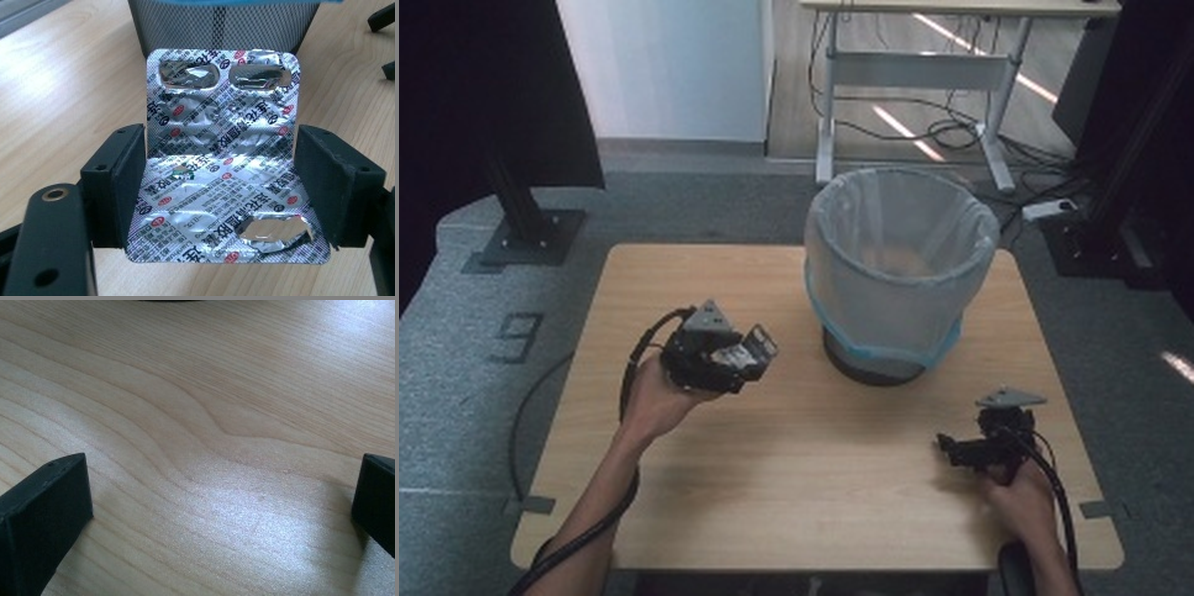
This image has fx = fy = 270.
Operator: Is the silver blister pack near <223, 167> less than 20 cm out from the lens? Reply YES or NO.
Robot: YES
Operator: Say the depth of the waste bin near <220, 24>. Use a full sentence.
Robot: The waste bin near <220, 24> sits 21.2 cm from the camera.
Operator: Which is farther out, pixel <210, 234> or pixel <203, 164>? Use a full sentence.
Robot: Looking at pixel <210, 234> and pixel <203, 164>, the one further back is pixel <203, 164>.
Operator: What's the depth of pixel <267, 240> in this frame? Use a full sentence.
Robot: Pixel <267, 240> has a depth from the camera of 9.0 cm.
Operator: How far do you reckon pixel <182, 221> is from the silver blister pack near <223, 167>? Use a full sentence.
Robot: Taking depth into account, pixel <182, 221> and the silver blister pack near <223, 167> are 3.5 cm apart.
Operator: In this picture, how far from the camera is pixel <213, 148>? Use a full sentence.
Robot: Pixel <213, 148> lies at roughly 12.7 cm from the camera.
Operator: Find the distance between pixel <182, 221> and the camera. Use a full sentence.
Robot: Pixel <182, 221> sits 9.5 cm from the camera.
